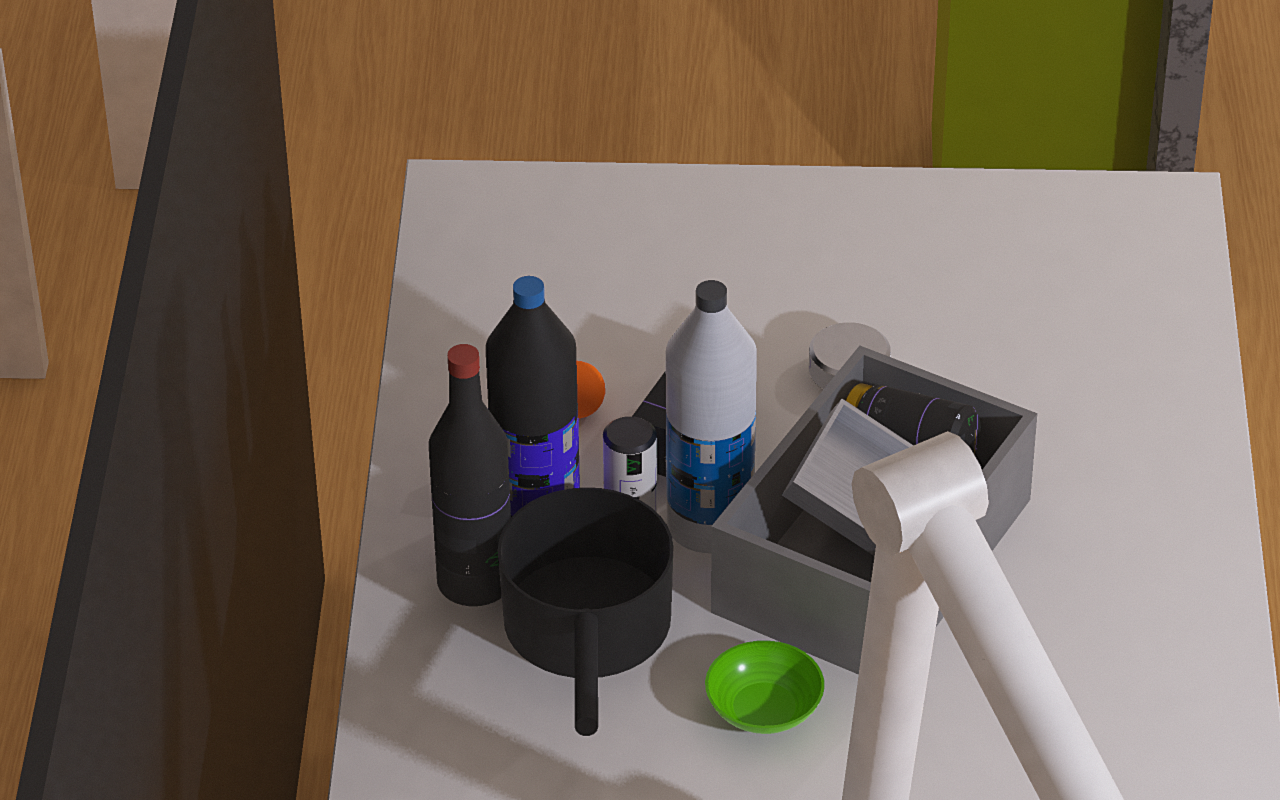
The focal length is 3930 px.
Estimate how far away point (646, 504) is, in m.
3.835
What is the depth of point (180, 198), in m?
3.607
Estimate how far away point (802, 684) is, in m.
3.770
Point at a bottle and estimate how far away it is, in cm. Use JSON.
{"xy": [468, 487], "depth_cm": 375.7}
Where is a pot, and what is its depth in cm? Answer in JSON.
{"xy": [586, 587], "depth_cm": 388.0}
